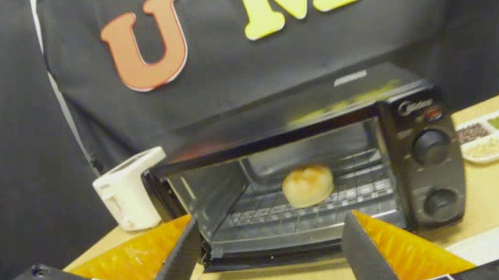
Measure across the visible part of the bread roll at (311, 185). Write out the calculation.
Real span: about 7.2 cm
Edge pixels: (282, 191), (333, 182)
Apparent span = sqrt((333 - 282)^2 + (191 - 182)^2) = 52 px
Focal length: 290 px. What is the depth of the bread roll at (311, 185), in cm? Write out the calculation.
Depth = focal length * real span / apparent span = 290 * 7.2 / 52 = 40.2 cm
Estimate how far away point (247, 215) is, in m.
0.387
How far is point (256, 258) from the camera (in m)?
0.315
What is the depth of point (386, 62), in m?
0.678
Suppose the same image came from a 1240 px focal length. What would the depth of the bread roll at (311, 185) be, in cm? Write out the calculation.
Depth = focal length * real span / apparent span = 1240 * 7.2 / 52 = 171.7 cm
